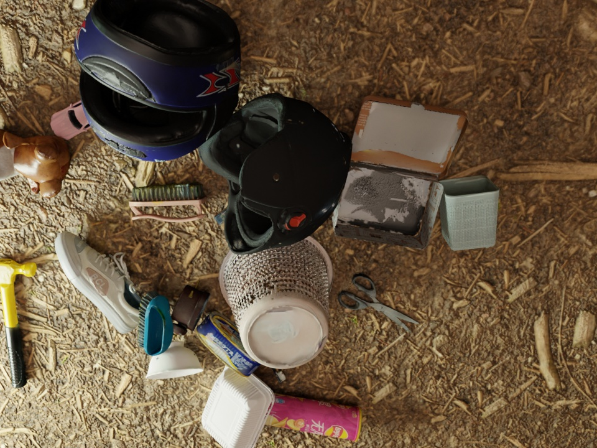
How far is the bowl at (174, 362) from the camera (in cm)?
118.5
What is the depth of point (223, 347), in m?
1.137
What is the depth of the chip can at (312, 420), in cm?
121.2
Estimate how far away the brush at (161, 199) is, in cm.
107.7
